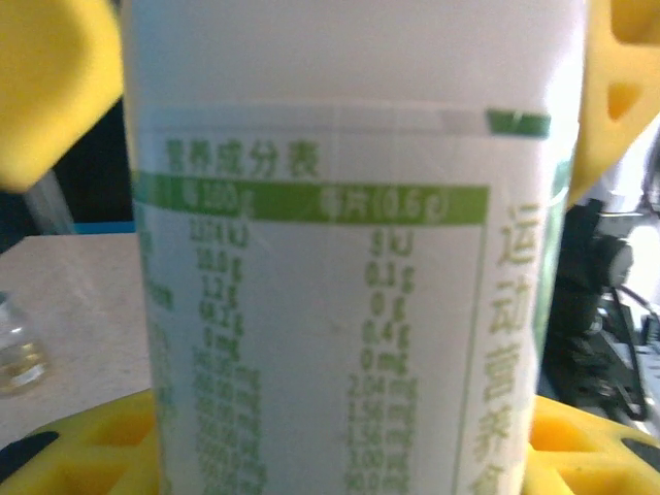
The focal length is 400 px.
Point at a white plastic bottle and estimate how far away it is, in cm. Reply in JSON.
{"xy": [352, 165], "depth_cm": 4.0}
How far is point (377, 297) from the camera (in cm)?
4.1
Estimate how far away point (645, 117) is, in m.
0.061
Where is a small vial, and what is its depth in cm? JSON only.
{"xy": [22, 350], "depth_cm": 37.6}
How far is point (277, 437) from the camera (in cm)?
4.2
